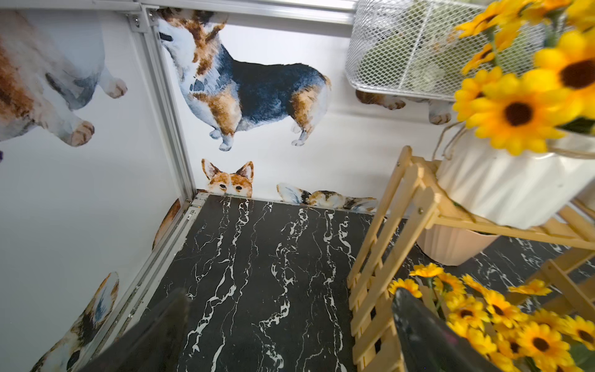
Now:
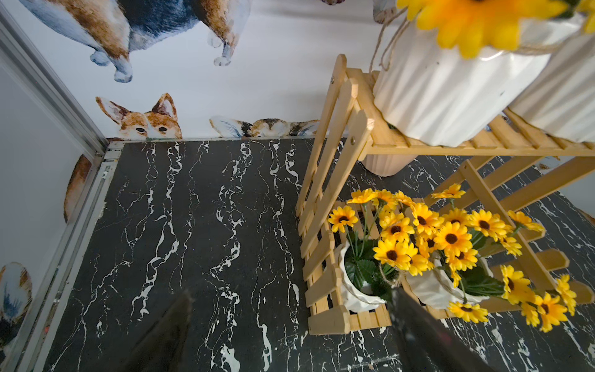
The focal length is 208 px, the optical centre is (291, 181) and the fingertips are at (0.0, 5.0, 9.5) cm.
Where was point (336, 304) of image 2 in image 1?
out of view
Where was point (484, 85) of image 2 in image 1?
[541, 178]
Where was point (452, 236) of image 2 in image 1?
[541, 341]
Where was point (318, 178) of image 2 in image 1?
[377, 249]
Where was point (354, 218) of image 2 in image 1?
[418, 292]
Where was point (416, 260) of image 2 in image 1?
[495, 358]
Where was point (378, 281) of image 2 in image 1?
out of view
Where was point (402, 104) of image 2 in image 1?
[465, 186]
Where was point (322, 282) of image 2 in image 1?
[377, 363]
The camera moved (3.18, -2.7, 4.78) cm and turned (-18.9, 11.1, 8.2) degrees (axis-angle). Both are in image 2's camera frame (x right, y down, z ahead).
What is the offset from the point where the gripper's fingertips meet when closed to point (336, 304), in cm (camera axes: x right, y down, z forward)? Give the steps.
In image 1: out of view, so can't triangulate
Depth: about 22.2 cm
Right of the camera: about 4.8 cm
Down from the camera: about 12.3 cm
From the fingertips = (right, down, depth) - fingertips = (4.8, 12.3, 22.2) - (0.0, 5.0, 9.5) = (4.8, 7.3, 12.7) cm
Between the fingers? no
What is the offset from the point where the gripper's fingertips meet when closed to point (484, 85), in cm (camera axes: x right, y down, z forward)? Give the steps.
In image 1: (541, 178)
Lens distortion: small
With the camera's turn undone = (541, 178) rotated by (18.9, -11.1, -8.2) degrees = (468, 83)
Parallax in x = 468 - 484 = -16 px
Pixels from centre = 468 - 291 = 177 px
Depth = (focal length * move right - pixels from centre * move ahead) / parallax = (208 * 3.18 - 177 * 4.78) / (-16) = (661.44 - 846.06) / (-16) = -184.62 / (-16) = 11.5 cm
Right of the camera: about 10.7 cm
Down from the camera: about -5.0 cm
From the fingertips = (right, down, depth) - fingertips = (10.7, -5.0, 11.5) - (0.0, 5.0, 9.5) = (10.7, -10.0, 2.0) cm
Between the fingers? no
